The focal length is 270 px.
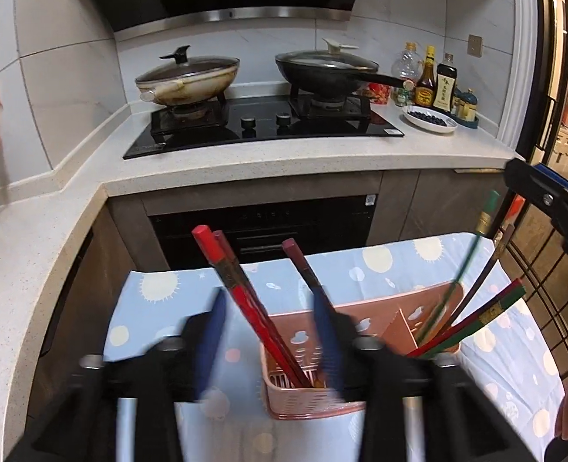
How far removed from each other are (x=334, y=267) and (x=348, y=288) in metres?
0.040

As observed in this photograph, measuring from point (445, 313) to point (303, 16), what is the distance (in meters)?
1.006

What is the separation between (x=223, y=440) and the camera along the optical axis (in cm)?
21.8

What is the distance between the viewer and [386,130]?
0.667 metres

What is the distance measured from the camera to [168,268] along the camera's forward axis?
73.2 centimetres

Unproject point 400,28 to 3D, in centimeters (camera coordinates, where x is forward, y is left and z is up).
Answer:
(82.9, -51.9, 86.0)

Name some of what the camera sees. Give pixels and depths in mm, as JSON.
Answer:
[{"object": "pink caddy", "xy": [311, 402], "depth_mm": 181}, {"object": "counter", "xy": [268, 162], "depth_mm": 544}]

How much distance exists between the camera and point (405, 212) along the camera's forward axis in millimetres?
731

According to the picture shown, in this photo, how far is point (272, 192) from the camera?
610 mm

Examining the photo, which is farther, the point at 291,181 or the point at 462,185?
the point at 462,185

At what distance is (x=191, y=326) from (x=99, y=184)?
1.873 ft

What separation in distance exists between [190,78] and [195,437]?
715mm

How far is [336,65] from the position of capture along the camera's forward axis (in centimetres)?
60.3

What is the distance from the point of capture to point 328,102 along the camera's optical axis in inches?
29.89

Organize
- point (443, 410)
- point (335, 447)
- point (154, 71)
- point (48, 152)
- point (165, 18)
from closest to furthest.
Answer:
1. point (443, 410)
2. point (335, 447)
3. point (48, 152)
4. point (154, 71)
5. point (165, 18)

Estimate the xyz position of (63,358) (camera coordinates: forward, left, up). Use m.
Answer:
(0.297, 0.365, -0.221)

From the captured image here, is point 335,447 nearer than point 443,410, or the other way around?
point 443,410

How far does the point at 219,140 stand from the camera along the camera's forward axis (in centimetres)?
61.9
